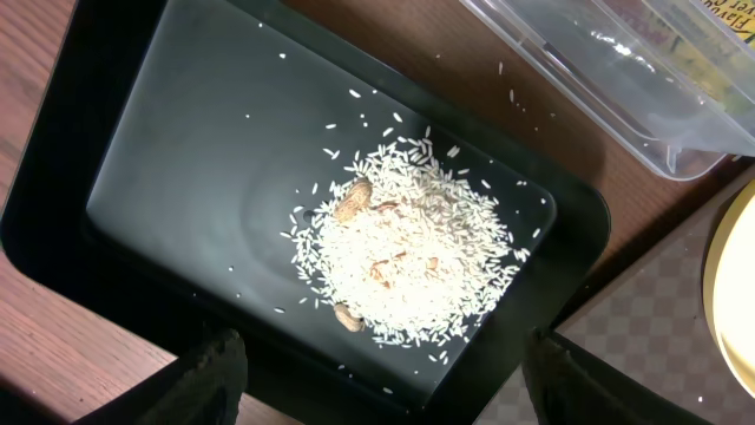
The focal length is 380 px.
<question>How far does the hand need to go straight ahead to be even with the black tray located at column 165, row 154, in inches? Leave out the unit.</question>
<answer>5.8</answer>
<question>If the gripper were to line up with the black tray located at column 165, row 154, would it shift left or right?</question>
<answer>left</answer>
